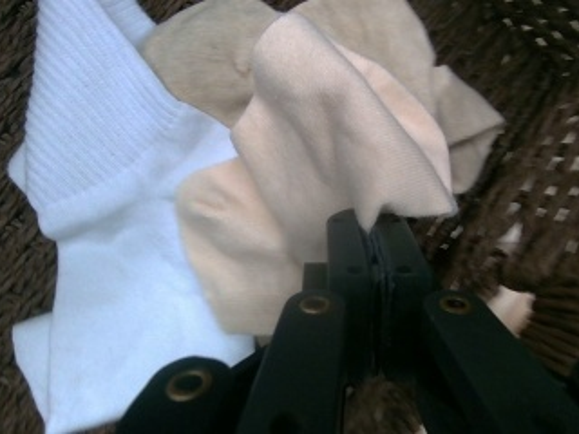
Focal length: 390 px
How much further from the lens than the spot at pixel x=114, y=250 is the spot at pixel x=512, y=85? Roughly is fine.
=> roughly 5 centimeters
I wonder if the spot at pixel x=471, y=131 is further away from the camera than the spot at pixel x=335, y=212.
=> yes
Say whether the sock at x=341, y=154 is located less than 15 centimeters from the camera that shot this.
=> yes
